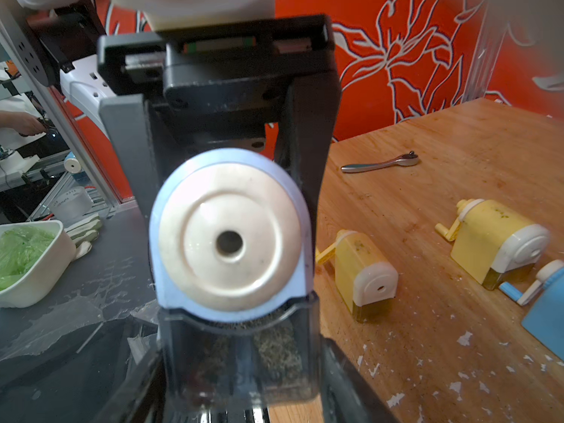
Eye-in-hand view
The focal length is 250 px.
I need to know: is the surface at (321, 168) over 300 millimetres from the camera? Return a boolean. false
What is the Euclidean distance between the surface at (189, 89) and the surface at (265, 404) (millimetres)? It's about 111 millimetres.
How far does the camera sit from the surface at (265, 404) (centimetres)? Maybe 8.8 centimetres.
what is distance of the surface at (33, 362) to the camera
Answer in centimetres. The surface at (33, 362) sits about 32.4 centimetres away.
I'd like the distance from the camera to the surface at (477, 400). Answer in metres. It's about 0.272 metres away.
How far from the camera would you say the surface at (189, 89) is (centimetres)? 9.3 centimetres.
